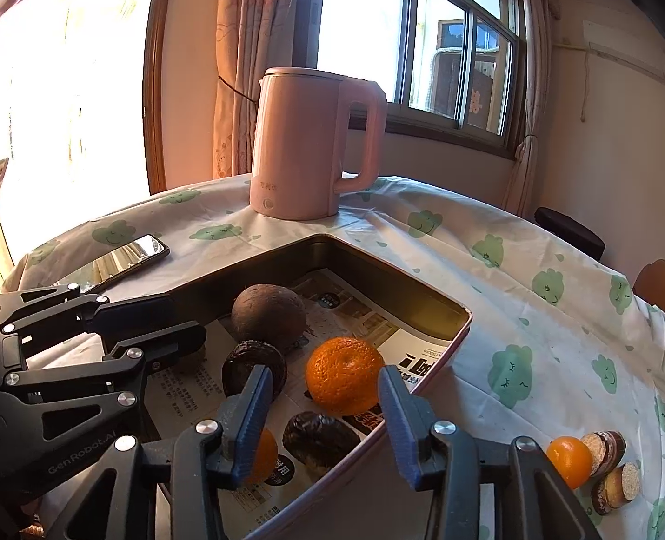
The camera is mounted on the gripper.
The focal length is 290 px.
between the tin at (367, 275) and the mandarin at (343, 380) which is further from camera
In this photo, of the tin at (367, 275) and the mandarin at (343, 380), the more distant one is the tin.

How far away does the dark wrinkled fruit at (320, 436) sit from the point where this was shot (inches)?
The estimated depth of the dark wrinkled fruit at (320, 436) from the camera is 4.1 inches.

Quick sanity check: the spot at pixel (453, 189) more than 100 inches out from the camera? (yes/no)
no

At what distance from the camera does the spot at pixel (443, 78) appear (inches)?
The spot at pixel (443, 78) has a depth from the camera of 52.9 inches.

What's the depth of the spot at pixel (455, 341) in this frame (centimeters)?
Along the camera's viewing axis, the spot at pixel (455, 341) is 15.2 centimeters out.

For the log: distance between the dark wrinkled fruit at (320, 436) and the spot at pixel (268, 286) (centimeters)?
Straight-line distance, the dark wrinkled fruit at (320, 436) to the spot at pixel (268, 286): 10.1 centimeters.

